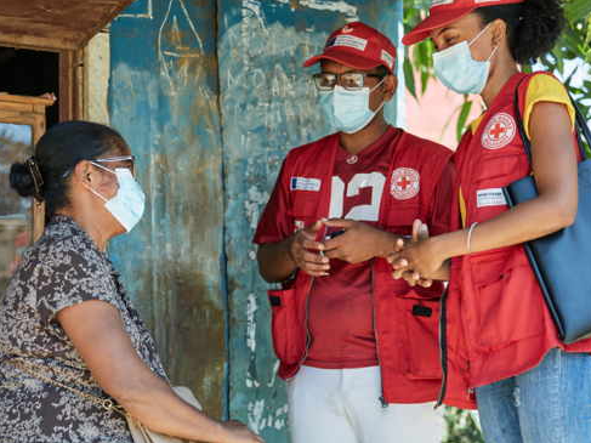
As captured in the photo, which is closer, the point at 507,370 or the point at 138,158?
the point at 507,370

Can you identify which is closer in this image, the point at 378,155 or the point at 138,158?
the point at 378,155

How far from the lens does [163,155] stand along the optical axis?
3.89m

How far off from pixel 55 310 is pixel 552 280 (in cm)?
129

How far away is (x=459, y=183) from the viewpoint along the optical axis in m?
2.63

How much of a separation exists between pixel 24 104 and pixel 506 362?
2451 millimetres

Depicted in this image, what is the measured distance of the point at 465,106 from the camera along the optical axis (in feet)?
16.6

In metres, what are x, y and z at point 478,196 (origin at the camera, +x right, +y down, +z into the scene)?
(0.52, -0.07, 2.50)

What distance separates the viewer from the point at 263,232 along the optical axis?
3.39 m

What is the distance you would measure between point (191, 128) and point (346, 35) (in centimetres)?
99

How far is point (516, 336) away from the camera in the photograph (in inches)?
91.5

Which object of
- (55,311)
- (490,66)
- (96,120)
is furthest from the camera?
(96,120)

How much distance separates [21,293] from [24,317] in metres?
0.07

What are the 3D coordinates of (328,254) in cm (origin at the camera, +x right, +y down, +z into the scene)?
(11, 11, 297)

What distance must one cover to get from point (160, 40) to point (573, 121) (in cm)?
213

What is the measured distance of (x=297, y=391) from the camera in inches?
122

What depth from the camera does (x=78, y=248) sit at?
2300 mm

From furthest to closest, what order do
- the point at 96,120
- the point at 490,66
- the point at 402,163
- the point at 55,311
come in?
the point at 96,120
the point at 402,163
the point at 490,66
the point at 55,311

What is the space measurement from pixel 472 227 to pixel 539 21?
27.6 inches

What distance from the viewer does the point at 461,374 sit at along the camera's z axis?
260 centimetres

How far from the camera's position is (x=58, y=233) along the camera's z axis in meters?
2.36

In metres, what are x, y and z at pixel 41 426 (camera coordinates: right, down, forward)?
(-0.66, 0.53, 2.20)
